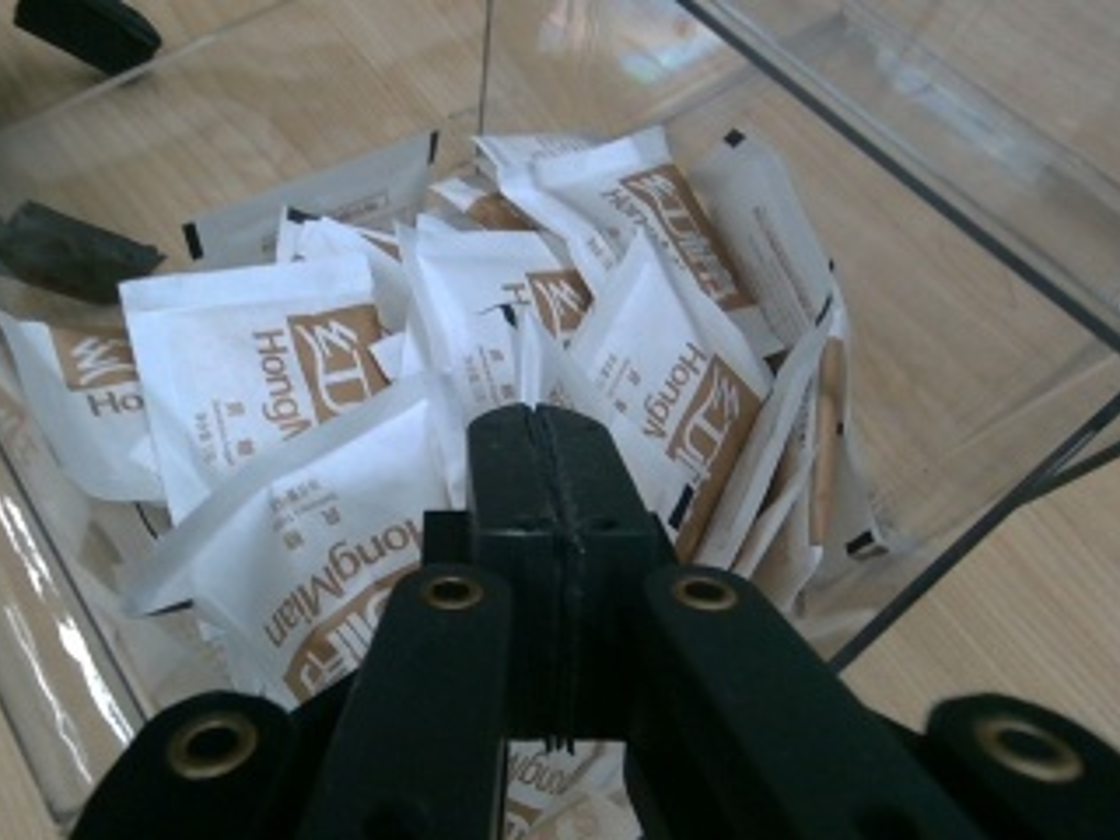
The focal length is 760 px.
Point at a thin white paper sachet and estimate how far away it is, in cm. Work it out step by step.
Position in the image: (250, 337)
Edge pixels: (149, 402), (367, 354)
Apparent size = √((367 - 149)² + (402 - 354)²) = 223 px
Actual size ≈ 4.2 cm
Distance = focal length · actual size / apparent size = 760 · 4.2 / 223 = 14.3 cm
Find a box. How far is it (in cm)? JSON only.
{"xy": [1013, 243], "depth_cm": 11.0}
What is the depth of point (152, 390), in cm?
14.1
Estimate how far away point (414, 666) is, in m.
0.062
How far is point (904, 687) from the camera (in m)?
0.188
